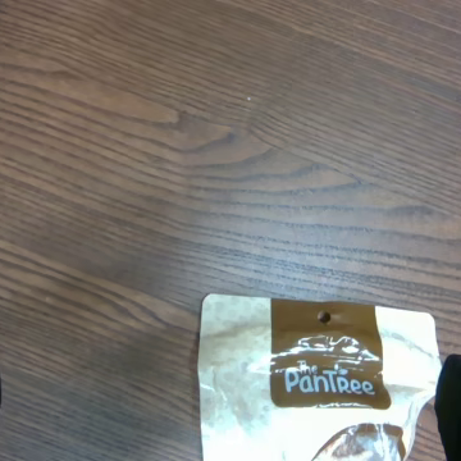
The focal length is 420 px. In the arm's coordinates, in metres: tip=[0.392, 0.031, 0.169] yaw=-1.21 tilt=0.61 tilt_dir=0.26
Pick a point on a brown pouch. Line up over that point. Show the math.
Brown pouch: pixel (319, 370)
Going straight down, the gripper lands at: (189, 323)
Offset right in the picture ≈ 0.077 m
Offset up in the picture ≈ -0.026 m
Picture right, in the arm's axes = (cos(yaw), sin(yaw)) = (cos(-1.21), sin(-1.21)) = (0.353, -0.936)
Picture up, in the arm's axes = (-sin(yaw), cos(yaw)) = (0.936, 0.353)
Move = offset right * picture right + offset up * picture up = 0.077 * (0.353, -0.936) + (-0.026) * (0.936, 0.353) = (0.003, -0.081) m
Goal = tip + move = (0.392, 0.031) + (0.003, -0.081) = (0.395, -0.050) m
Length of the move = sqrt(0.003^2 + (-0.081)^2) = 0.081 m
Lined up before the move (within 0.02 m)? 0.081 >= 0.02, so no
